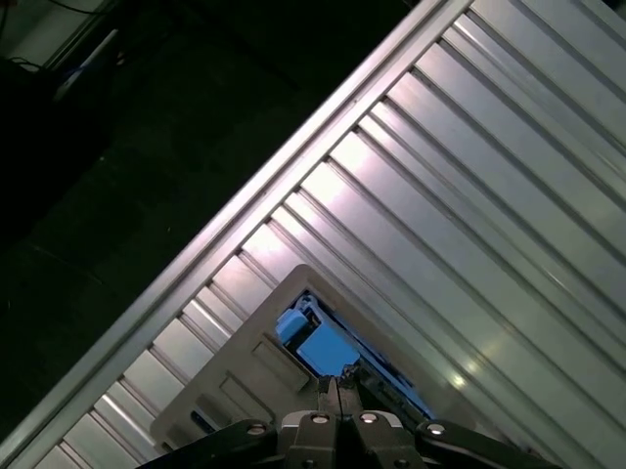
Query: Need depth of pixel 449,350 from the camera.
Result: approximately 35 cm
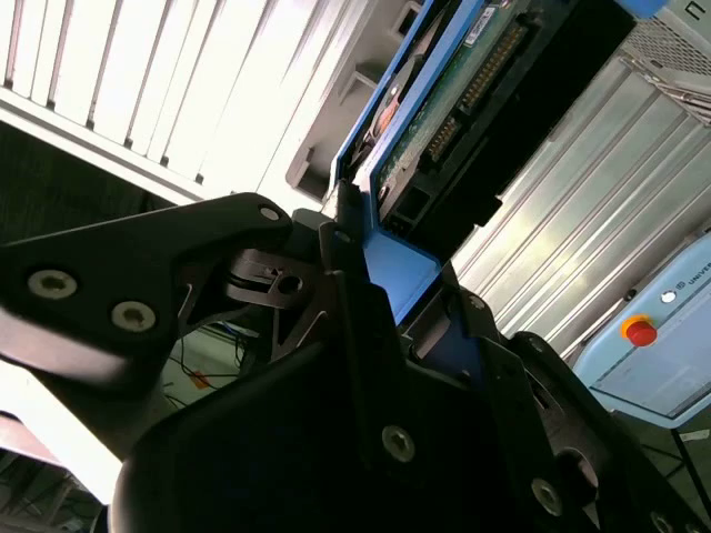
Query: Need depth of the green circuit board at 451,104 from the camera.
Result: approximately 12 cm
